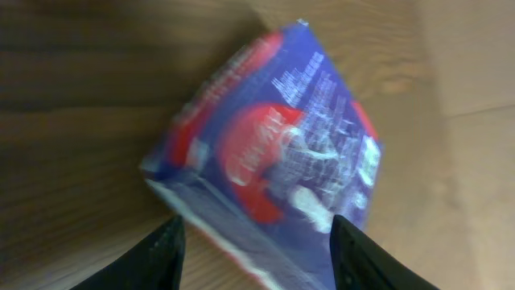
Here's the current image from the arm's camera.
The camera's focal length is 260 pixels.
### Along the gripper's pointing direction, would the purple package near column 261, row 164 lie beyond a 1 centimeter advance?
Yes

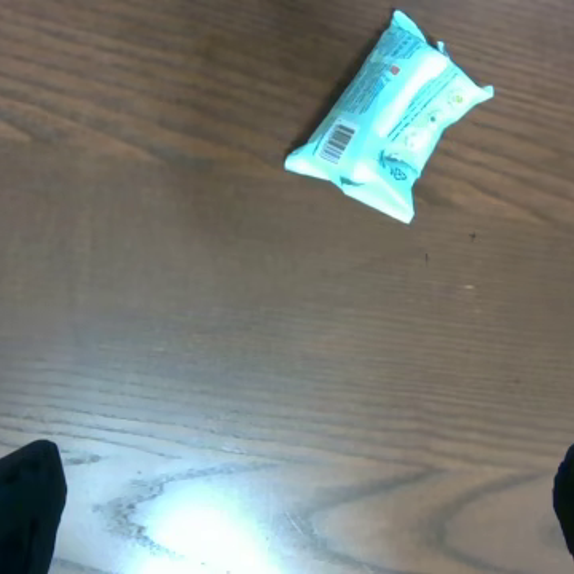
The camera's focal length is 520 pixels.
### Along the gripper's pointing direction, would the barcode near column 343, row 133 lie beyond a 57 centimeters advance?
No

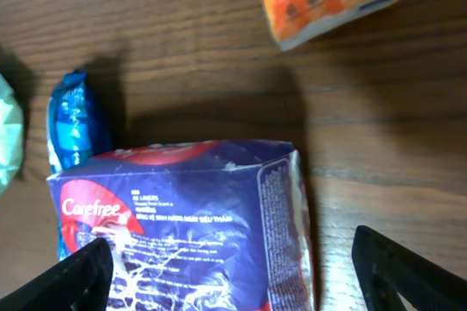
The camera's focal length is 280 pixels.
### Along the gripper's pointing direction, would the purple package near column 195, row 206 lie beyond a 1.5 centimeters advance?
Yes

